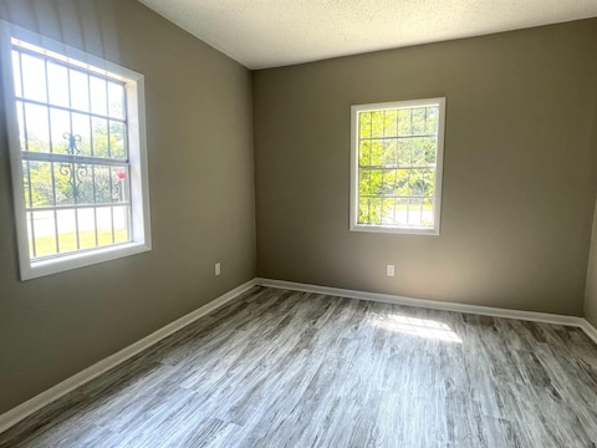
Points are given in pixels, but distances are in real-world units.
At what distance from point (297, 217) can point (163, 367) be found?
2.27 meters

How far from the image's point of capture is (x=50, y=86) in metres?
2.08

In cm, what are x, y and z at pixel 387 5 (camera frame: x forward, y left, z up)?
(262, -69, 170)

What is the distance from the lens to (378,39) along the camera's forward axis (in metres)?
3.26

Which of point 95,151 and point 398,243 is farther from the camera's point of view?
point 398,243

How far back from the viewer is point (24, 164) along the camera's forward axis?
1963 millimetres

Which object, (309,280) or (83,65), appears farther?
(309,280)

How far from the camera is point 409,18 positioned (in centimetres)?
284

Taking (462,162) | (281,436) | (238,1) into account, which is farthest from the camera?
(462,162)

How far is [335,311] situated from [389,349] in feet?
2.89

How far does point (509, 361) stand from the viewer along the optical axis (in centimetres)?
256

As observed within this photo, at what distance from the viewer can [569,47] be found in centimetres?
296

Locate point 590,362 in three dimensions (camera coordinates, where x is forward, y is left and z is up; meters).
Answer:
(2.54, -2.18, -1.04)

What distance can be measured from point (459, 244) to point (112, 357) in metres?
3.30

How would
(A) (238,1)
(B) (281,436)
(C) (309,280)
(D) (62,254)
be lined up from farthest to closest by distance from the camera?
(C) (309,280)
(A) (238,1)
(D) (62,254)
(B) (281,436)

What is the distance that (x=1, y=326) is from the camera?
182 centimetres

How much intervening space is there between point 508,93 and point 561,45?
529mm

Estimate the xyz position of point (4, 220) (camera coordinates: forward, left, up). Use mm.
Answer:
(1807, 1607, 17)

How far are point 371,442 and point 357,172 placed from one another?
8.94 feet

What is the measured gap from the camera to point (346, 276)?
3999 millimetres

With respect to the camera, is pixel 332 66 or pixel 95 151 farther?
pixel 332 66

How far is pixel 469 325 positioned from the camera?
3.20 metres

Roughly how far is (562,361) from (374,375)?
57.4 inches
